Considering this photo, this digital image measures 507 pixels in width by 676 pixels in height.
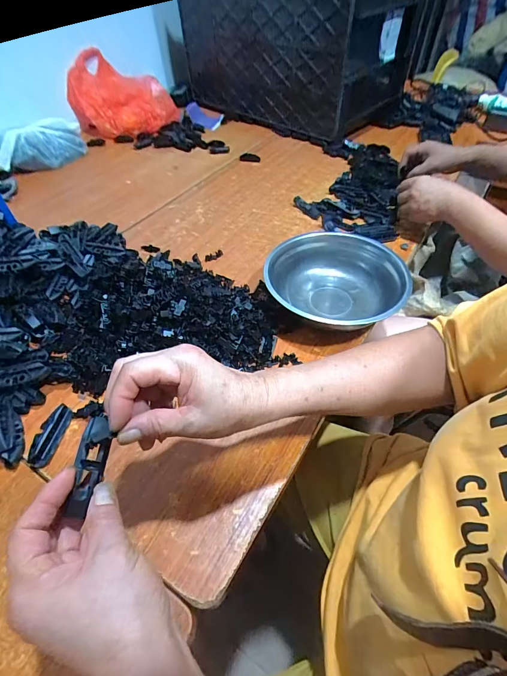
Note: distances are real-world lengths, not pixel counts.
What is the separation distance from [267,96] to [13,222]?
851 millimetres

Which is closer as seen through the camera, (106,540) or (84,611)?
(84,611)

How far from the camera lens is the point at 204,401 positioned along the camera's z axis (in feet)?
0.861

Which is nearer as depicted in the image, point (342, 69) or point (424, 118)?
point (342, 69)

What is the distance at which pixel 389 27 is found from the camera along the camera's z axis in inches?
38.58

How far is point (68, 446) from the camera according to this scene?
397 millimetres

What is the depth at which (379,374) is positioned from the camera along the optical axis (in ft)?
1.051

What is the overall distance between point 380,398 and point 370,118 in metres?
1.048

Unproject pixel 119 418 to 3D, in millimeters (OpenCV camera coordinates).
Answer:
(-99, 60, 258)

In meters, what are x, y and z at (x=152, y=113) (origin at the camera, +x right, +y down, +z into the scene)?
(-0.305, -0.677, 1.048)

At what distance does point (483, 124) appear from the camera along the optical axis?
1.076 metres

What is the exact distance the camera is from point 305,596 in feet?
2.927

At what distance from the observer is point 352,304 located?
0.541 meters

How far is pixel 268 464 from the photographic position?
0.378 metres

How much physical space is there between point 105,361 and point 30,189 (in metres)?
0.645

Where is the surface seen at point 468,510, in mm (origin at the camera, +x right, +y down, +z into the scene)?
(137, 110, 221)

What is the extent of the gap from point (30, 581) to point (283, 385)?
0.687 ft

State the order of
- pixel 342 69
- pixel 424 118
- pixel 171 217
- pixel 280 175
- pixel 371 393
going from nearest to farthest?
pixel 371 393
pixel 171 217
pixel 280 175
pixel 342 69
pixel 424 118

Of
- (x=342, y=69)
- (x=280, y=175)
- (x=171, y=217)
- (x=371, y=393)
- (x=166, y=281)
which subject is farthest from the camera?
(x=342, y=69)

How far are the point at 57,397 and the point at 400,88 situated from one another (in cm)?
136.4

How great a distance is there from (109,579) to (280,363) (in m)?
0.310

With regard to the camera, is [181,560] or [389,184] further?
[389,184]

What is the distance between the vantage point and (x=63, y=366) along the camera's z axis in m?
0.442
